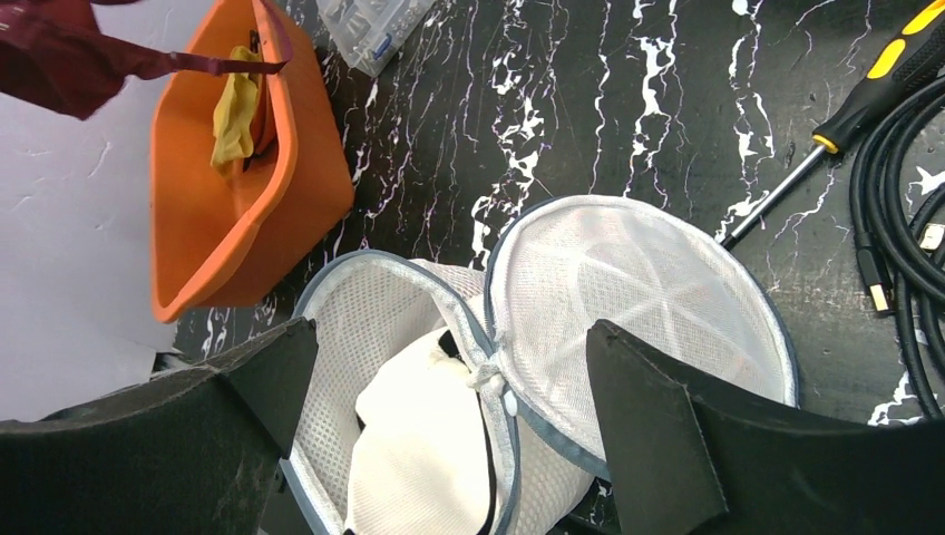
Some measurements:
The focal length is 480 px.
[request] In the wrist camera image, does the screwdriver @ <907, 66> need to be moved right or left to be at the bag @ <67, 64>?
A. left
B. right
[reply] A. left
[request] Relative to where the bag @ <67, 64> is, is the screwdriver @ <907, 66> closer to the lens or farther from it?
A. farther
B. closer
[reply] B. closer
